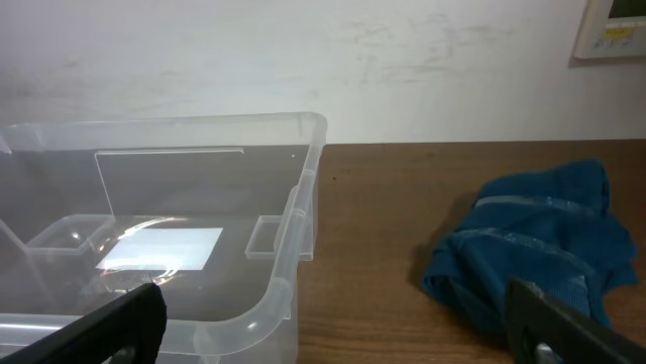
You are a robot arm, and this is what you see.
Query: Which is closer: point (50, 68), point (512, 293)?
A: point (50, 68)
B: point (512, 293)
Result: B
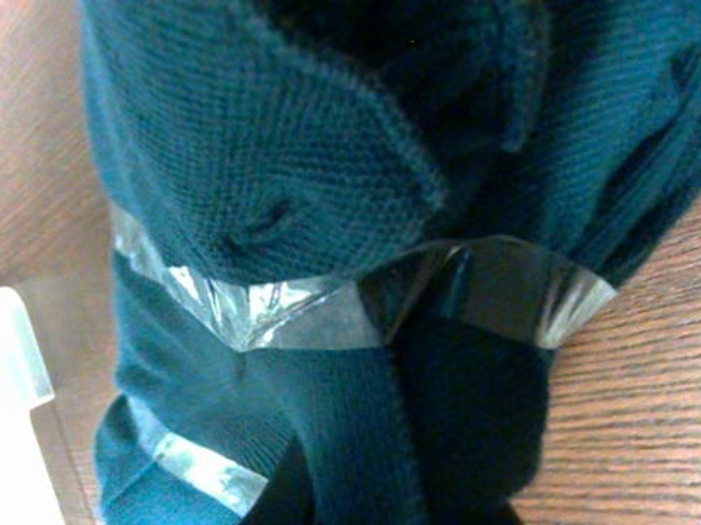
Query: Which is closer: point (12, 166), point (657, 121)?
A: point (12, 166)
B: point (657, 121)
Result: B
